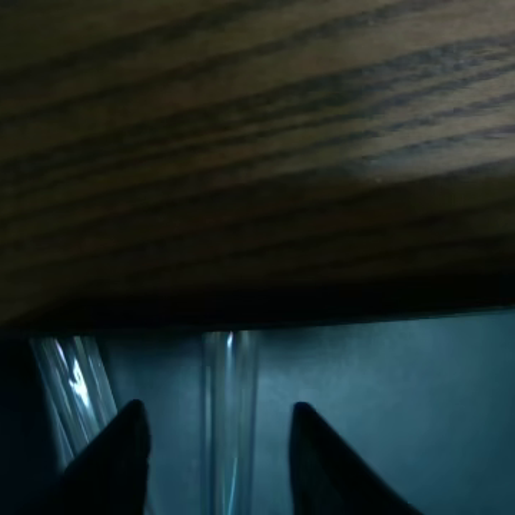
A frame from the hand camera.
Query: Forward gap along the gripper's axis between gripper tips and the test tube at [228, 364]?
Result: 0.038 m
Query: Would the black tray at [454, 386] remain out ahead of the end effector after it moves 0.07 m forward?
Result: no
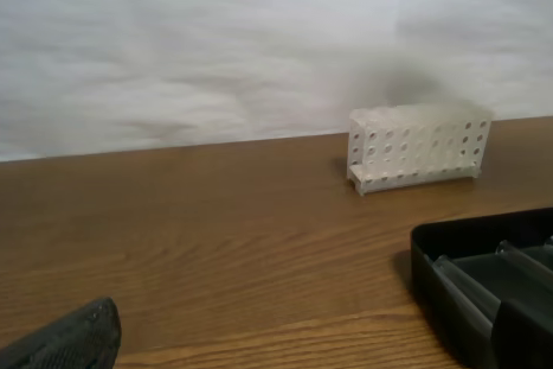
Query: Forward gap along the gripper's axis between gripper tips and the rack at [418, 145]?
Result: 0.392 m
